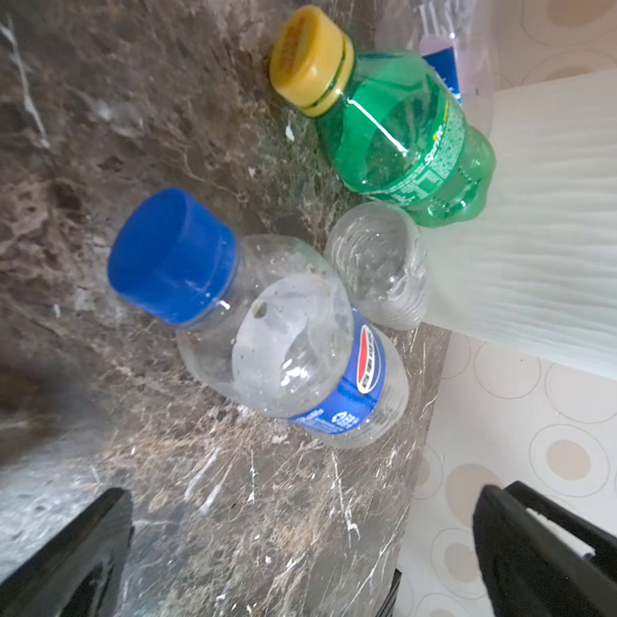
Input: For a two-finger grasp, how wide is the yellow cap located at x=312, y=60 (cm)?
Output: Around 3.2 centimeters across.
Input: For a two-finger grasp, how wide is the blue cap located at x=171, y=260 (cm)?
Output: Around 3.0 centimeters across.
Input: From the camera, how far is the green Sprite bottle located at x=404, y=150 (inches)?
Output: Roughly 6.3 inches.
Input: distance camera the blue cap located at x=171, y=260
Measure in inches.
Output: Roughly 3.2 inches from the viewpoint.
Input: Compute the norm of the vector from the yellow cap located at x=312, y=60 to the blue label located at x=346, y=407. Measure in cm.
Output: approx 12.2 centimeters
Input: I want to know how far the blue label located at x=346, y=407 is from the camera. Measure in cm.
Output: Depth: 13.2 centimeters.
